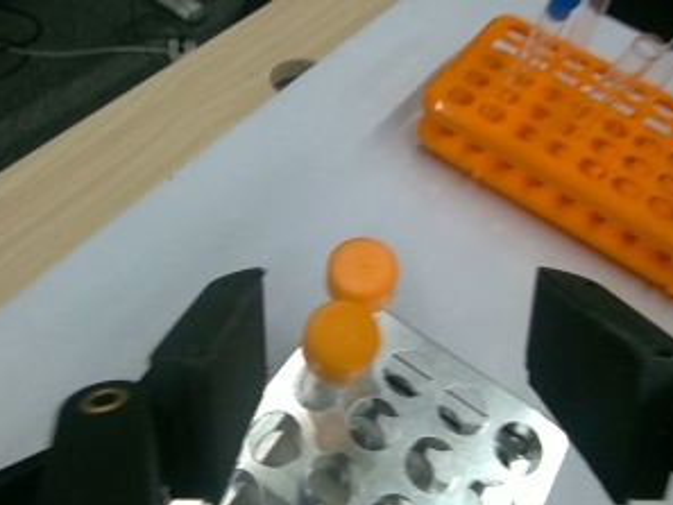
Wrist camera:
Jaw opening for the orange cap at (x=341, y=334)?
0.8 in.
